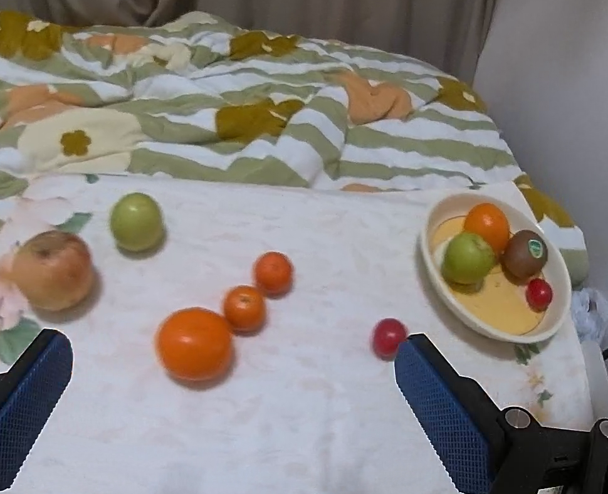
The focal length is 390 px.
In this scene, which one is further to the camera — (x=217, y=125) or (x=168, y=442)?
(x=217, y=125)

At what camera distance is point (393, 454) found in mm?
267

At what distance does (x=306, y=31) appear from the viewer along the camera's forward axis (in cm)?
132.9

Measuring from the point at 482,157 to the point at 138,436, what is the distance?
0.92 metres

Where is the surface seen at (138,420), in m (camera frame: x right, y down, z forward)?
(-0.118, 0.133, 0.250)

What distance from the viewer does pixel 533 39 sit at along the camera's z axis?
0.92 m

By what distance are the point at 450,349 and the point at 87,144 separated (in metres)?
0.74

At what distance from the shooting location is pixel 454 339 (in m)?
0.34

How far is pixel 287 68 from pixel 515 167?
0.68 metres

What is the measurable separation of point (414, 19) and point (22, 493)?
168.7 cm

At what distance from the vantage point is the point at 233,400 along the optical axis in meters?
0.28

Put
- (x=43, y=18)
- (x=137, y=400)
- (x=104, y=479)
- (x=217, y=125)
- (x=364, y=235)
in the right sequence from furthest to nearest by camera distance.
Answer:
(x=43, y=18), (x=217, y=125), (x=364, y=235), (x=137, y=400), (x=104, y=479)

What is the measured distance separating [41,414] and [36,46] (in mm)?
1113

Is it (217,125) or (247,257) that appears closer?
(247,257)

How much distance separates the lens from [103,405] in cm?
25.1

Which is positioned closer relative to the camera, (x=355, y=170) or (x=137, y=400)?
(x=137, y=400)

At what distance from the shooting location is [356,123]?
2.947 feet

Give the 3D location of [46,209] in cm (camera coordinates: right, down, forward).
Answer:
(-28.3, -3.9, 35.8)

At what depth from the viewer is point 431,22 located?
1.29 m

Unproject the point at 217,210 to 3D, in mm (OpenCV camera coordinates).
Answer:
(-91, -38, 398)

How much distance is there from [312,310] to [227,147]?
519mm

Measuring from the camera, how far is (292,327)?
1.073 feet

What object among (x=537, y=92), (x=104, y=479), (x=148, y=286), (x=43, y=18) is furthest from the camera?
(x=43, y=18)
